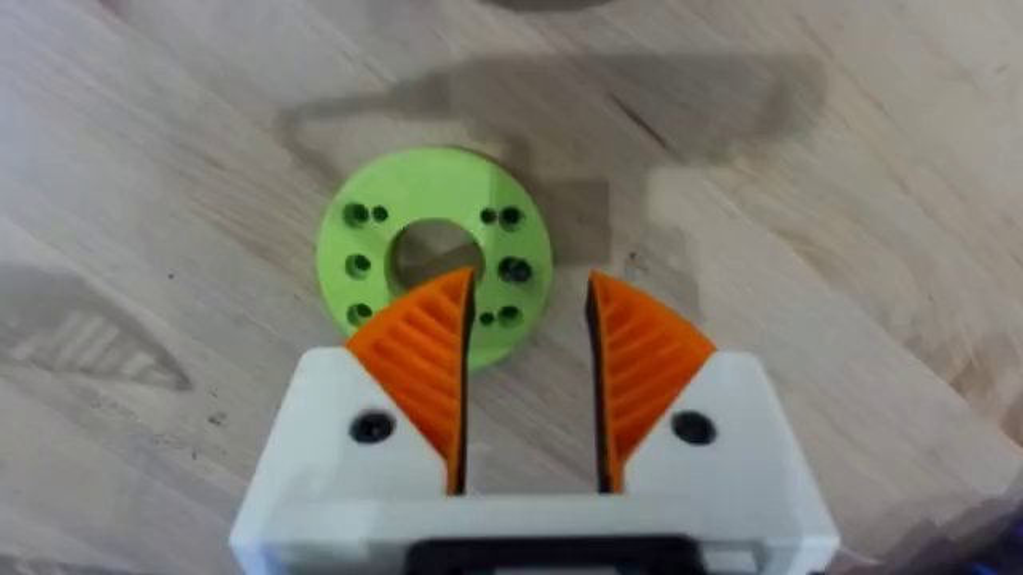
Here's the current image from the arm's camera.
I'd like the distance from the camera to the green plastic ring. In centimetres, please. 21.6 cm.
